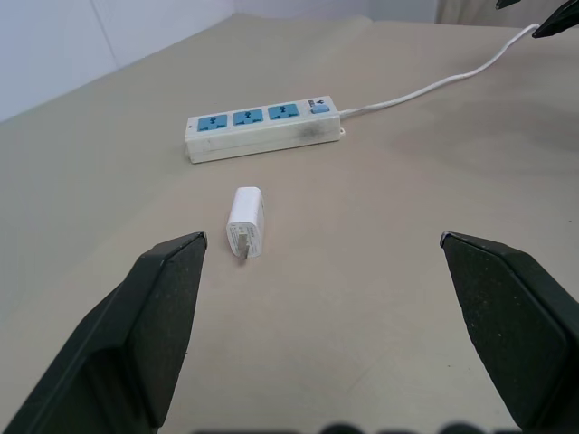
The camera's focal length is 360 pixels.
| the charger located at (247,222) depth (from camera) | 270 mm |
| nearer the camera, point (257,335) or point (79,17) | point (257,335) |
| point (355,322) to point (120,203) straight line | 257 mm |
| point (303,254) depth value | 283 mm |
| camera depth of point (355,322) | 234 mm |
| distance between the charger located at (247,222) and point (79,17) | 565 mm |
